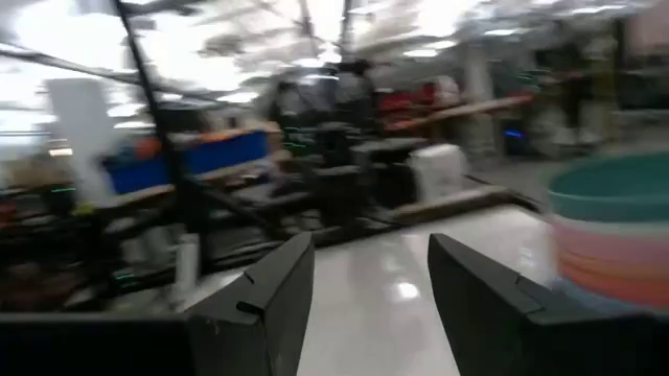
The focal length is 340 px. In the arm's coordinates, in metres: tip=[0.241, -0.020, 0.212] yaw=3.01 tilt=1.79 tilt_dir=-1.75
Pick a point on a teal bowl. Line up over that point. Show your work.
Teal bowl: pixel (612, 189)
Where the gripper would land: below the picture
Error right in the picture ~ 0.250 m
Error up in the picture ~ 0.224 m
Picture right, in the arm's axes = (cos(yaw), sin(yaw)) = (cos(3.01), sin(3.01)) = (-0.991, 0.131)
Picture up, in the arm's axes = (-sin(yaw), cos(yaw)) = (-0.131, -0.991)
Move = error right * picture right + error up * picture up = 0.250 * (-0.991, 0.131) + 0.224 * (-0.131, -0.991) = (-0.277, -0.189) m
New position = tip + move = (0.241, -0.020) + (-0.277, -0.189) = (-0.036, -0.209) m
Distance to move = sqrt((-0.277)**2 + (-0.189)**2) = 0.335 m
Lined up to begin with (within 0.02 m)? 0.335 >= 0.02, so no
